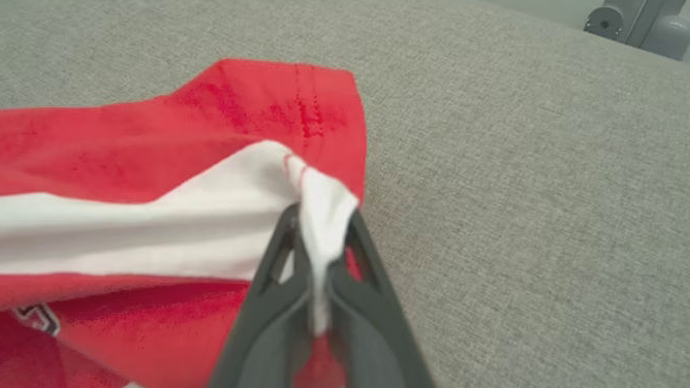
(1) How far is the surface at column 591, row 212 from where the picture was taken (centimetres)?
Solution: 20.5 centimetres from the camera.
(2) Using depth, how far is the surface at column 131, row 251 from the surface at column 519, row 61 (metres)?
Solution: Just about 0.214 metres.
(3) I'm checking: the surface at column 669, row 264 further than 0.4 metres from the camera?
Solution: No
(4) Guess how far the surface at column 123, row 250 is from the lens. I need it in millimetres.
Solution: The camera is 132 millimetres from the surface at column 123, row 250.
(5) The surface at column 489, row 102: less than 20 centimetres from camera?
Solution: No
